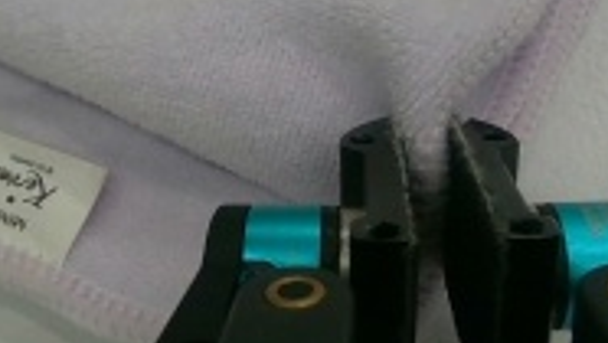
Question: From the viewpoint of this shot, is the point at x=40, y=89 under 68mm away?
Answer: no

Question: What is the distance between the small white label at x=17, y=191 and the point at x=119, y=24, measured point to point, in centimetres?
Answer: 3.7cm

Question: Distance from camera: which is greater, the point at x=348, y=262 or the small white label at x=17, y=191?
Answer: the small white label at x=17, y=191

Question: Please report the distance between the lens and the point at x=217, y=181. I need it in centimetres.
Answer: 11.9cm

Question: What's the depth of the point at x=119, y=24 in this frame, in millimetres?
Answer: 127mm

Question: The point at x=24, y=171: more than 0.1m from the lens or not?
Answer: yes

